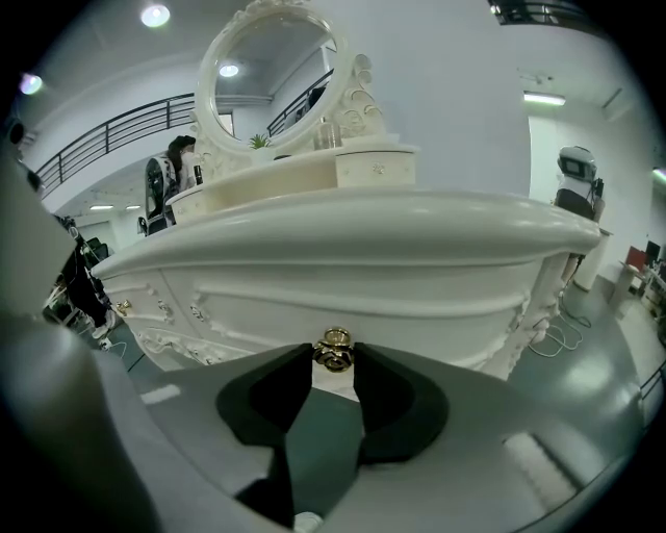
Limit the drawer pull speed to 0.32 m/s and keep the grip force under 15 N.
Prompt: What is the depth value of the surface at (318, 227) in inches? Reply in plain English.
Response: That's 2.3 inches.

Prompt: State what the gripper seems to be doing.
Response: Opening or closing a drawer by its knob.

Prompt: Which sits in front relative to the camera, the surface at (223, 222) or the gold knob at (334, 347)? Reply in plain English.
Response: It's the surface at (223, 222).

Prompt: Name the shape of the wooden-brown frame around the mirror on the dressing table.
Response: The frame is white, not brown; it's oval.

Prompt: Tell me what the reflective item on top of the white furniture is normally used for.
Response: Looking at one's reflection.

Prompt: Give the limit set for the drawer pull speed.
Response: The drawer pull speed is limited to 0.32 m/s.

Prompt: If I'm looking through this camera, how far away is the surface at (358, 311) in inches? Reply in plain English.
Response: Looks like 3.9 inches.

